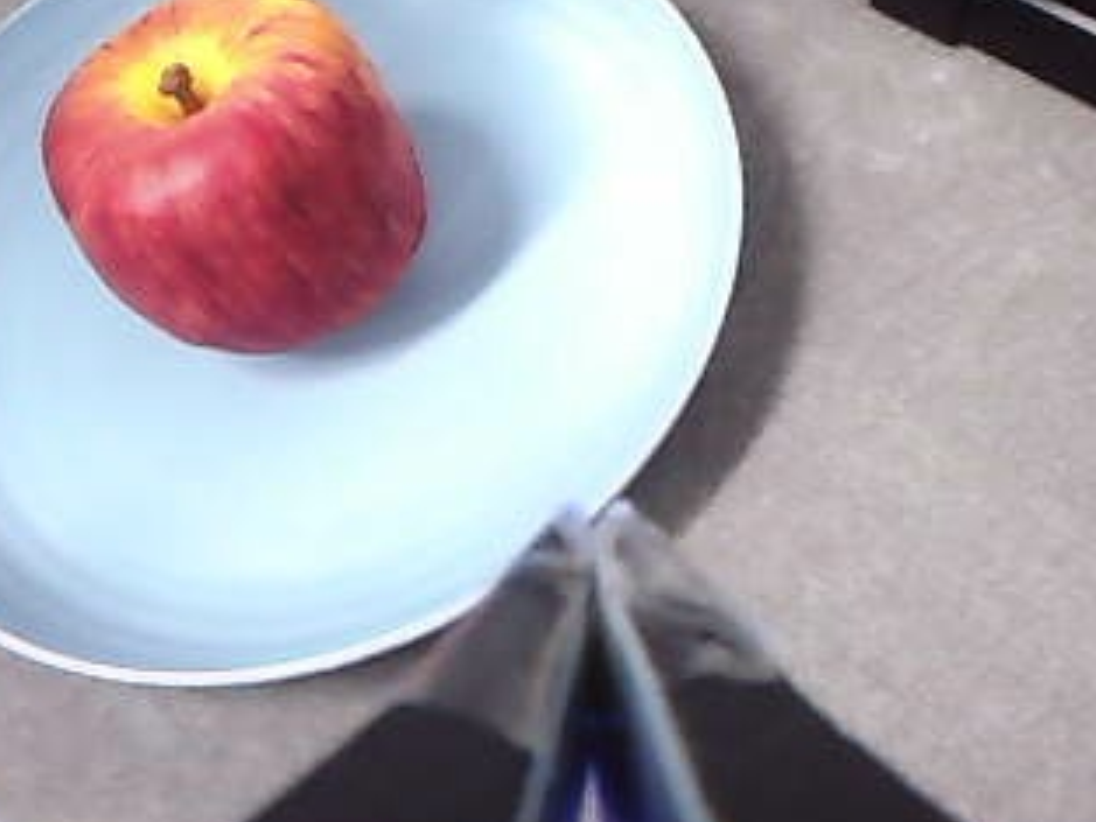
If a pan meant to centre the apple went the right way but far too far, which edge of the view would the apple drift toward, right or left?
right

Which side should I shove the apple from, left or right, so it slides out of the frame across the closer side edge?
right

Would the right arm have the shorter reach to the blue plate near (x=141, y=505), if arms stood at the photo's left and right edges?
no

